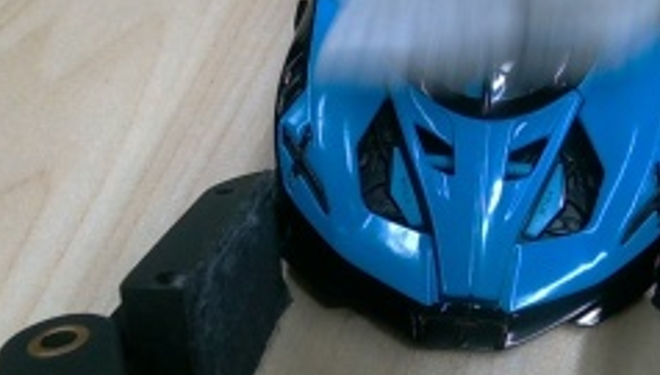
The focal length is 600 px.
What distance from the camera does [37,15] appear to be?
0.476 feet

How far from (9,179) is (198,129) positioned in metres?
0.037

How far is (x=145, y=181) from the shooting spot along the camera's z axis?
0.403ft

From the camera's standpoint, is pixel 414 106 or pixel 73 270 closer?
pixel 414 106

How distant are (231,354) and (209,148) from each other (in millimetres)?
58

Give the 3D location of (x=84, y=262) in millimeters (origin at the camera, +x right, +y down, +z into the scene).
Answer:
(-44, 13, 117)

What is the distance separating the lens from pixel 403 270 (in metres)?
0.080

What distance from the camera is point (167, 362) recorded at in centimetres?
6.8

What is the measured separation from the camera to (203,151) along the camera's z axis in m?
0.125

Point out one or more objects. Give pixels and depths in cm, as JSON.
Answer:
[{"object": "toy car", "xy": [478, 212], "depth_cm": 7.8}]

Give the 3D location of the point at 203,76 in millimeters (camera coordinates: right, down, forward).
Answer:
(-26, -24, 133)

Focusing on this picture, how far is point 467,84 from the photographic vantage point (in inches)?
3.29

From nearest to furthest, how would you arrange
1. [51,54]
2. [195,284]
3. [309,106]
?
1. [195,284]
2. [309,106]
3. [51,54]

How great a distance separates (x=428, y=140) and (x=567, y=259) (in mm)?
25

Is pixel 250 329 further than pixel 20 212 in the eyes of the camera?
No

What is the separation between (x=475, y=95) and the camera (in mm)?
83

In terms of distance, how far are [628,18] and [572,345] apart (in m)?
0.055

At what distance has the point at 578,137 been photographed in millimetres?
80
